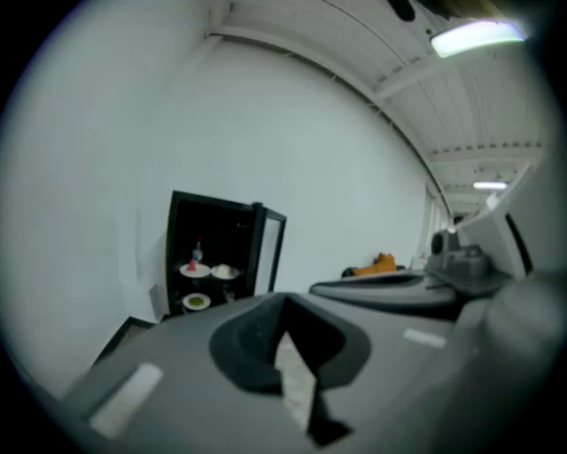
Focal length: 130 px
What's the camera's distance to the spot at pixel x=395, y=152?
I'd say 148.3 cm.
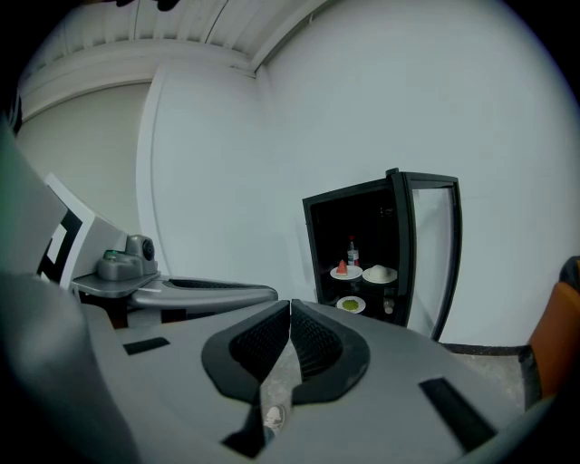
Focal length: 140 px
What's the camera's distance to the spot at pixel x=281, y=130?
I'd say 100.2 cm.
